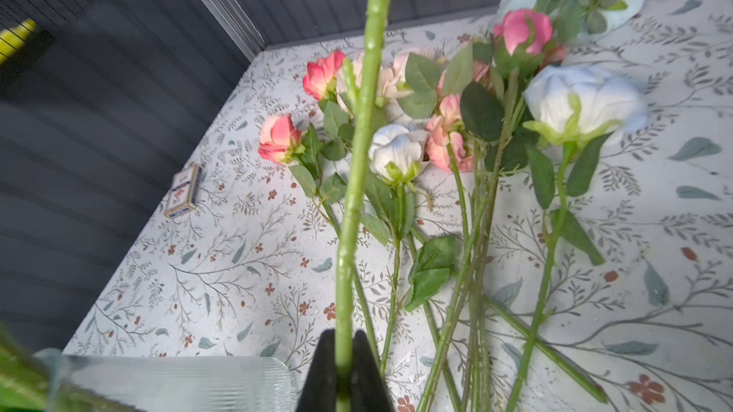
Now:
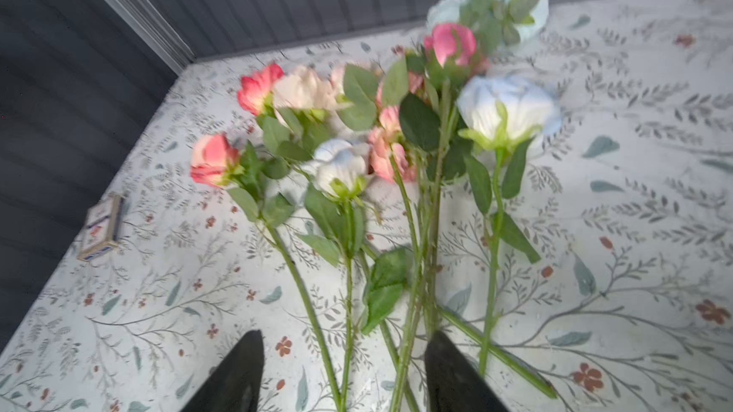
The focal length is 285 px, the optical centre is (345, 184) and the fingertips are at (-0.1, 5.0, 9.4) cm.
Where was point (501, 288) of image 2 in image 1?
[556, 286]
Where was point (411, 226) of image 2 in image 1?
[464, 214]
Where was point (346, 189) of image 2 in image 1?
[400, 173]
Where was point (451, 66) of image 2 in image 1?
[521, 55]
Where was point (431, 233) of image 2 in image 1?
[484, 223]
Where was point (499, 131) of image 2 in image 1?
[570, 124]
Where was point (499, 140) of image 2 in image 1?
[568, 134]
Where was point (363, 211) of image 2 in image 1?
[415, 197]
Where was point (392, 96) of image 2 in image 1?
[455, 84]
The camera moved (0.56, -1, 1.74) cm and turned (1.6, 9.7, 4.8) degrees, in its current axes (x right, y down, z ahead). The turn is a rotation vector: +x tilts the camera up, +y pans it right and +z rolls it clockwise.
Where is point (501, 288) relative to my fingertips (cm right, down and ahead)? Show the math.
Same point in image 1: (556, 286)
Lens distortion: small
Corrected for the turn = (556, 286) rotated by (-1.6, -9.7, -4.8) degrees = (498, 270)
Shift in y = 270 - 288 = -18 px
Pixels from centre = 270 - 184 = 86 px
Depth = (focal length × move down - pixels from centre × move ahead) / shift = (285 × (-1) - 86 × 1.74) / (-18) = (-285 - 149.64) / (-18) = -434.64 / (-18) = 24.1 cm
Right of the camera ≈ 13.2 cm
Down from the camera ≈ 8.3 cm
Offset = (right, down, depth) - fingertips = (13.2, 8.3, 24.1) - (-0.1, 5.0, 9.4) = (13.3, 3.3, 14.7) cm
Would the fingertips close on that exact spot? no
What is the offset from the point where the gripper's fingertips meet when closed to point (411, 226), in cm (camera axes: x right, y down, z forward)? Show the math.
Same point in image 1: (464, 214)
Lens distortion: small
Corrected for the turn = (464, 214) rotated by (-1.6, -9.7, -4.8) degrees = (413, 213)
Shift in y = 213 - 226 = -13 px
Pixels from centre = 213 - 184 = 29 px
Depth = (focal length × move down - pixels from centre × move ahead) / shift = (285 × (-1) - 29 × 1.74) / (-13) = (-285 - 50.46) / (-13) = -335.46 / (-13) = 25.8 cm
Right of the camera ≈ 6.0 cm
Down from the camera ≈ 3.5 cm
Offset = (right, down, depth) - fingertips = (6.0, 3.5, 25.8) - (-0.1, 5.0, 9.4) = (6.1, -1.5, 16.4) cm
Would the fingertips close on that exact spot? no
